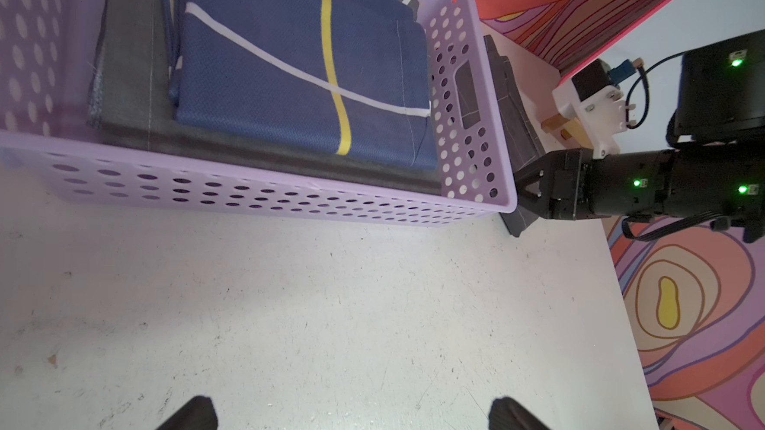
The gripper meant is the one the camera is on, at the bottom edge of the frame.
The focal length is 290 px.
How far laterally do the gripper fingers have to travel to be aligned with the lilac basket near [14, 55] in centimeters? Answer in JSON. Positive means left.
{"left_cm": 14.1}

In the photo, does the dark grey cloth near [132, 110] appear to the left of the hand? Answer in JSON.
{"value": true}

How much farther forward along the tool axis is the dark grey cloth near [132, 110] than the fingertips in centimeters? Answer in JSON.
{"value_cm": 10.8}

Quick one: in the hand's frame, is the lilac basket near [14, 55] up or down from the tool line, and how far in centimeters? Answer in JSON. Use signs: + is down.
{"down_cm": -10.2}

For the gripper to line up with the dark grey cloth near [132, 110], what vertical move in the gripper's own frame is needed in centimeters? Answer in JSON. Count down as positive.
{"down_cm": -8.0}

